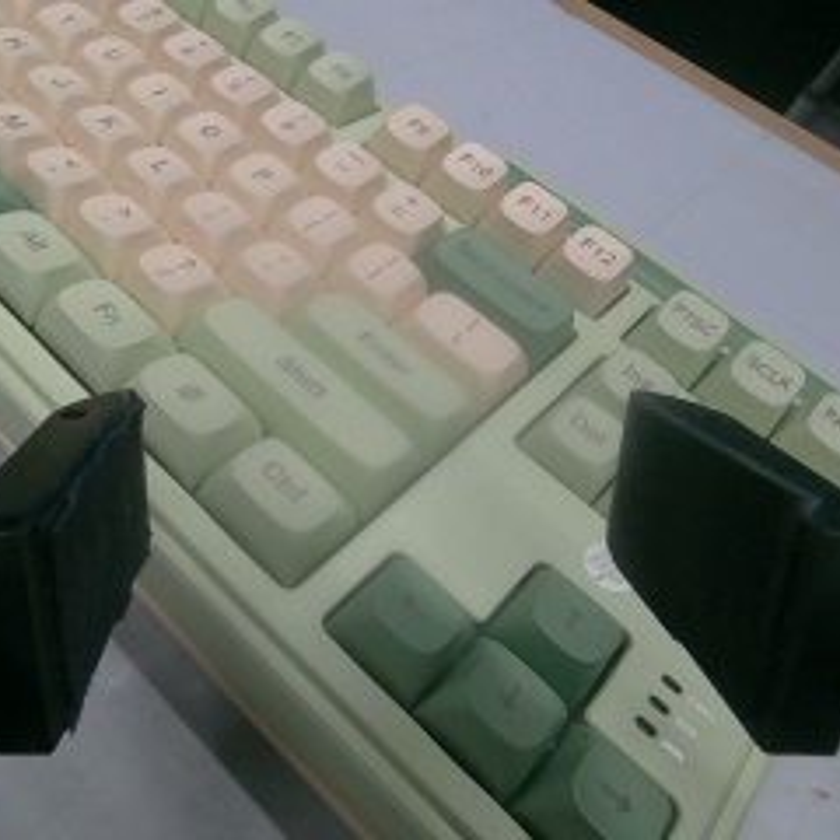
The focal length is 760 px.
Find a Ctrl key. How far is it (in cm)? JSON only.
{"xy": [267, 498], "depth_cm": 12.5}
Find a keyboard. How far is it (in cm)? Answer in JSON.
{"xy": [127, 187], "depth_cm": 16.9}
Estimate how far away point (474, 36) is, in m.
0.347
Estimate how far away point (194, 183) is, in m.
0.171
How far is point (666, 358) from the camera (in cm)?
17.2
